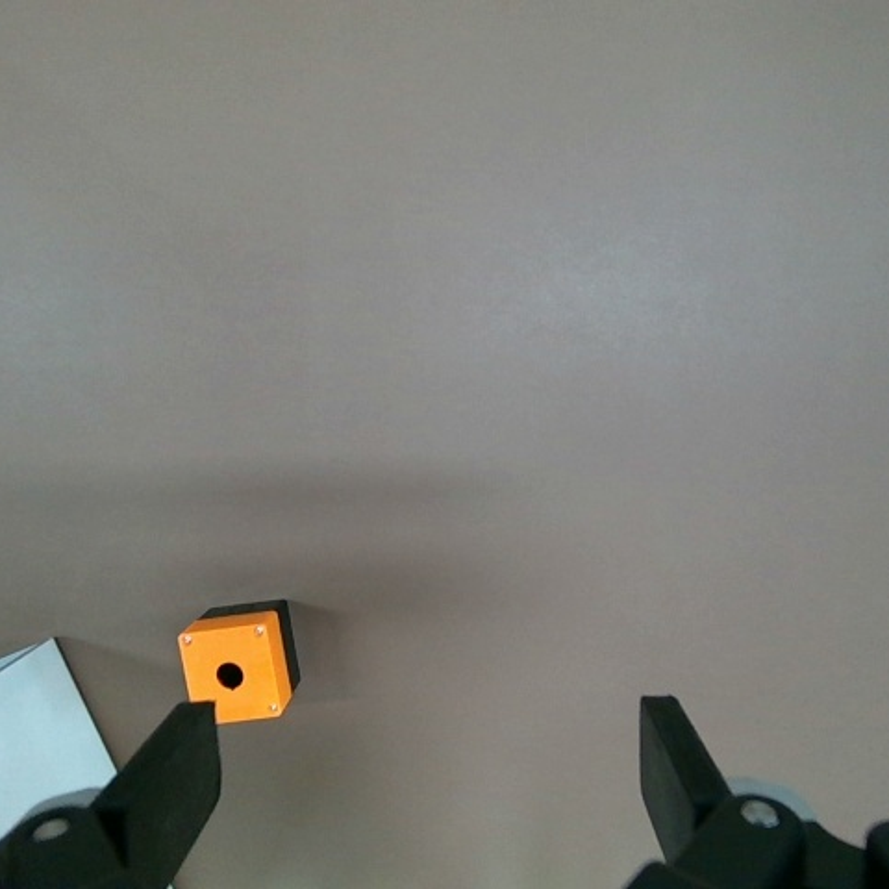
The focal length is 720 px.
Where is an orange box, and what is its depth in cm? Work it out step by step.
Position in the image: (239, 662)
Opposite edges: (183, 673), (294, 654)
Apparent size = √((294 - 183)² + (673 - 654)²) = 113 px
Physical size ≈ 8.8 cm
Distance from the camera = focal length · physical size / apparent size = 720 · 8.8 / 113 = 56.1 cm
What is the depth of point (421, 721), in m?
0.64
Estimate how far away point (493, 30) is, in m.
0.57
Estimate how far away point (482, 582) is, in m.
0.62
